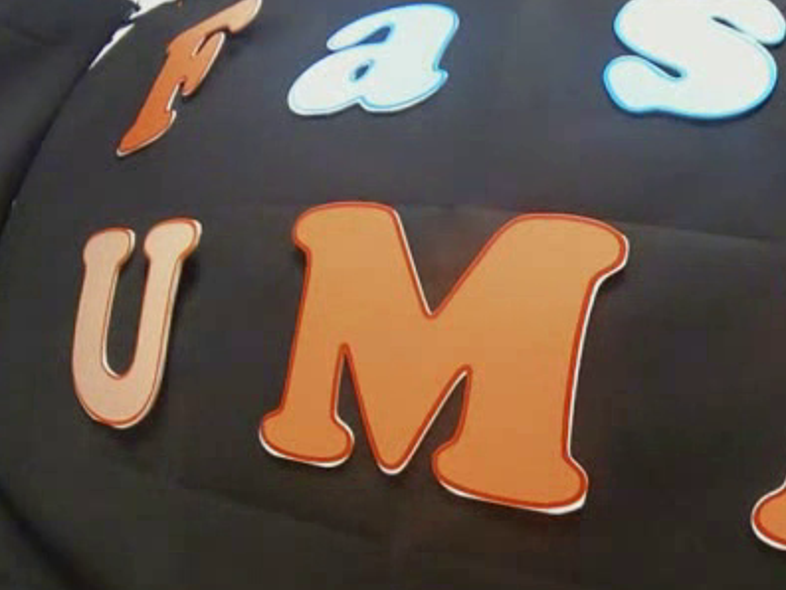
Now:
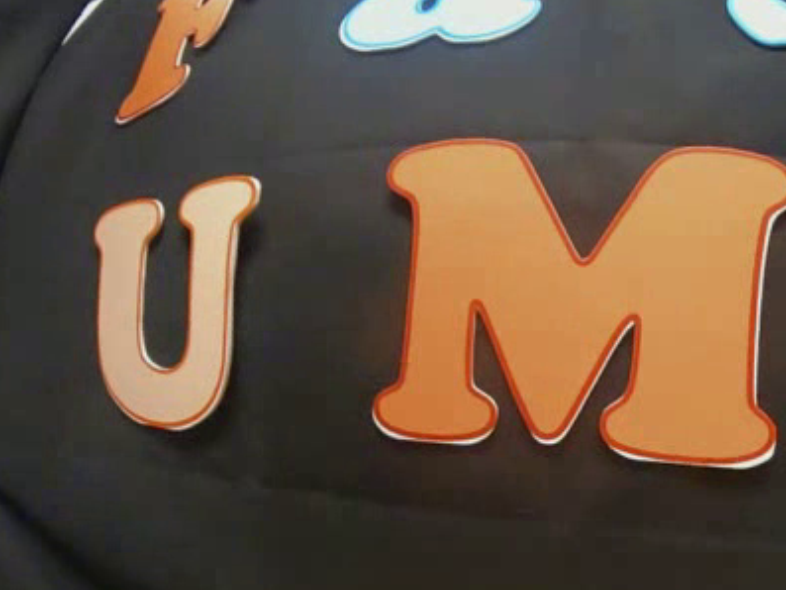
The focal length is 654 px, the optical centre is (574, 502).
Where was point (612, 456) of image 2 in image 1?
[443, 490]
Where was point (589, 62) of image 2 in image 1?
[474, 131]
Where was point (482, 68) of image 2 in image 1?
[387, 135]
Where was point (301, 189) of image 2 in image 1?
[237, 233]
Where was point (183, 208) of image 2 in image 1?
[147, 240]
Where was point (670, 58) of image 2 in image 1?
[542, 127]
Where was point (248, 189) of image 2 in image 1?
[192, 230]
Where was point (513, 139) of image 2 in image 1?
[393, 203]
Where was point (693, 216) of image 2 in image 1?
[526, 279]
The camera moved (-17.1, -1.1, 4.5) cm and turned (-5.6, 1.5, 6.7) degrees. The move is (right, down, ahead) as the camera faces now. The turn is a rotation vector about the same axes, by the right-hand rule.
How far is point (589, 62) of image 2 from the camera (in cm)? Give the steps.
Match in image 1: (474, 131)
Lens distortion: too large to triangulate
Estimated depth ≈ 44.4 cm
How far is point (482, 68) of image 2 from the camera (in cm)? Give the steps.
Match in image 1: (387, 135)
Lens distortion: too large to triangulate
Estimated depth ≈ 45.8 cm
